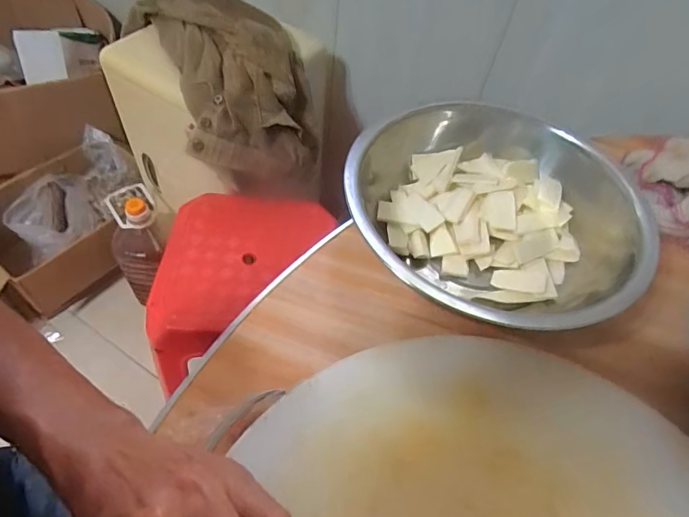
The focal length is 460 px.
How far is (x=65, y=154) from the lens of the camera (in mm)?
1232

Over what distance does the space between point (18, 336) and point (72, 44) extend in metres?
1.226

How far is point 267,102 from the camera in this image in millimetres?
783

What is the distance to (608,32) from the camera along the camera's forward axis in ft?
2.340

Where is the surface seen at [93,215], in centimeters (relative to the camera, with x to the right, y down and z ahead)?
(-66.7, -11.3, 122.7)

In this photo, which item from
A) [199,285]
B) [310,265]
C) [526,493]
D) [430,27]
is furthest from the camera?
[430,27]

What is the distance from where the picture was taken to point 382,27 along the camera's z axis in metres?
0.972

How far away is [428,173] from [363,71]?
2.205 ft

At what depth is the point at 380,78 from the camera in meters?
1.092

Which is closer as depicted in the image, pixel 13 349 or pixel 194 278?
pixel 13 349

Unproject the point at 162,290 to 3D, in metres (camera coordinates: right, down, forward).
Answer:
(-0.289, 0.050, 0.729)

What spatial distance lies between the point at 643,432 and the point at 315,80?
0.821m

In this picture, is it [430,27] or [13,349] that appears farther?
[430,27]

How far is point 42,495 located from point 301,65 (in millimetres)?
735

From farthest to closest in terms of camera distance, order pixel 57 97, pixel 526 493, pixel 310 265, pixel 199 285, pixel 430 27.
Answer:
1. pixel 57 97
2. pixel 430 27
3. pixel 199 285
4. pixel 310 265
5. pixel 526 493

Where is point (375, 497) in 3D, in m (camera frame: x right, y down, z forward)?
(0.021, 0.162, 0.312)

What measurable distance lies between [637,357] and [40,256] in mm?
1202

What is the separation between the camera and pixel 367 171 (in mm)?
549

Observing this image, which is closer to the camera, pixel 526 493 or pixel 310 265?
pixel 526 493

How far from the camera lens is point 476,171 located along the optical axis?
504mm

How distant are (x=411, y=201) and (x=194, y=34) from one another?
0.591m

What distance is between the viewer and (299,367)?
1.275ft

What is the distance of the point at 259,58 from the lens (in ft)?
2.608
